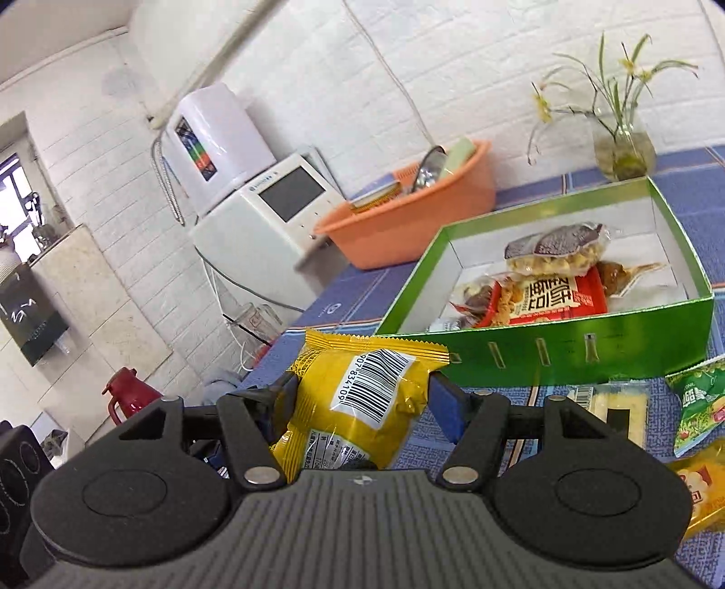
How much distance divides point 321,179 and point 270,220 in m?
0.200

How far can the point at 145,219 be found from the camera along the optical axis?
0.908 metres

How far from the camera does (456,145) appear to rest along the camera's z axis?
0.455m

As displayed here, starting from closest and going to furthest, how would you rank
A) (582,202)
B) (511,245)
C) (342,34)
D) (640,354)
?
(640,354), (511,245), (582,202), (342,34)

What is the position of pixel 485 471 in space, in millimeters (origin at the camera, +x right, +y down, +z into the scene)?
(24, 35, 57)

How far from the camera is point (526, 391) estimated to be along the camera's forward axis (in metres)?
0.237

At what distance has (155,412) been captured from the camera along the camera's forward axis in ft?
0.239

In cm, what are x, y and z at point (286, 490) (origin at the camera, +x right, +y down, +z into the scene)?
(-1.4, 3.5, 5.2)

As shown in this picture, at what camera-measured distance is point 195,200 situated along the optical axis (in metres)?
0.836

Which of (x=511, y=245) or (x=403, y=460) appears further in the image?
(x=511, y=245)

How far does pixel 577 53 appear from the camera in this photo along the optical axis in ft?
1.217

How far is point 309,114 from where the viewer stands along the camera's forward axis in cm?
73.8

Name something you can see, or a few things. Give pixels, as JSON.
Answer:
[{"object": "window", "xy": [13, 181]}]

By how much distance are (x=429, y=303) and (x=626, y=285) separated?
8.39 inches

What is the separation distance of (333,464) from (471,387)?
19.2 centimetres

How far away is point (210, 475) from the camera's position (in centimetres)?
5.2

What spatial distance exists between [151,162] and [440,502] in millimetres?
1237

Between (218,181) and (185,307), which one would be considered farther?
(185,307)
